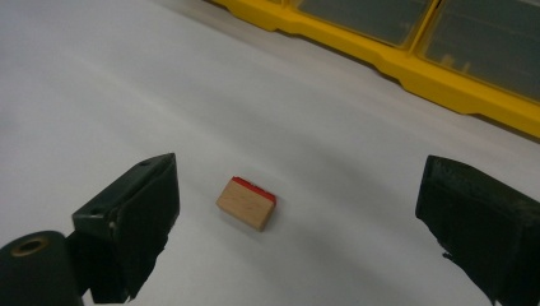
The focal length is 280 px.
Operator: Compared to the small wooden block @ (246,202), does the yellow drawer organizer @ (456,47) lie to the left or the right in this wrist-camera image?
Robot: right
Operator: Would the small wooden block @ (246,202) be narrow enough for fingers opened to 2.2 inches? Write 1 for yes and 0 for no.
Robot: 1
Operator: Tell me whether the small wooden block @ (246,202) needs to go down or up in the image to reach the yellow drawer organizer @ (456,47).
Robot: up
